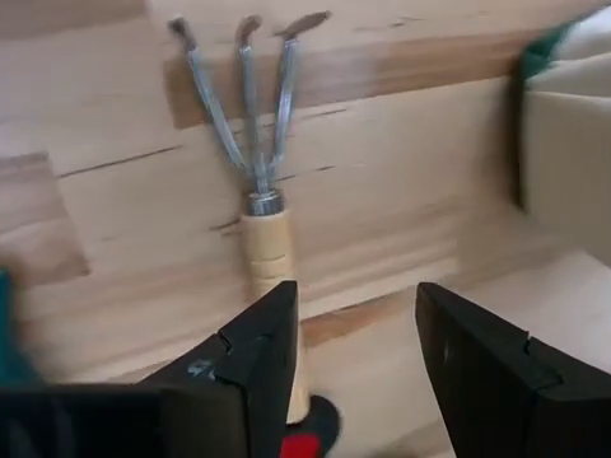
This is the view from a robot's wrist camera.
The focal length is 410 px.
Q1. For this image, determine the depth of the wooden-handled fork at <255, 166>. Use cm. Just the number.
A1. 15.9

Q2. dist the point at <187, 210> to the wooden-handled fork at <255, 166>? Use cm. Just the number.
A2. 3.1

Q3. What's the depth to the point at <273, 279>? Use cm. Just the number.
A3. 16.8

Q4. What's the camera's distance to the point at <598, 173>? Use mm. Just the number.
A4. 141

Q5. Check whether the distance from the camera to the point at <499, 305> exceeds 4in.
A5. yes

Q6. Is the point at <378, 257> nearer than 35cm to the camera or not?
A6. yes

